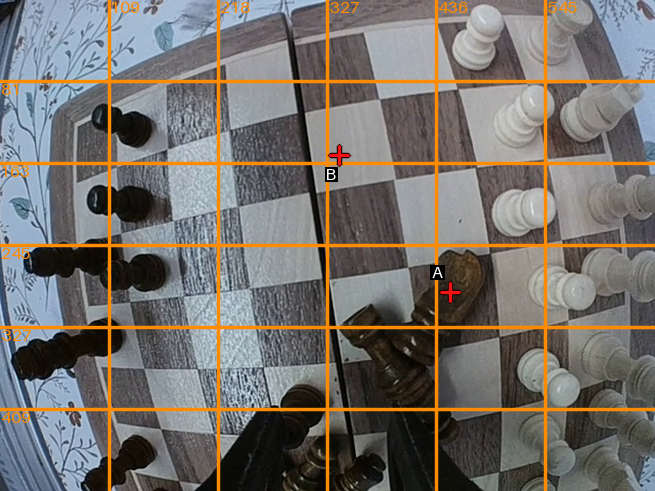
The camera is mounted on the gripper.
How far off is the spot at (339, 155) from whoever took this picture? Approx. 12.1 centimeters
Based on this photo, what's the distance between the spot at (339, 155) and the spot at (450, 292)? Approx. 6.0 centimeters
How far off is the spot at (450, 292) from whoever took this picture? Approx. 10.2 centimeters
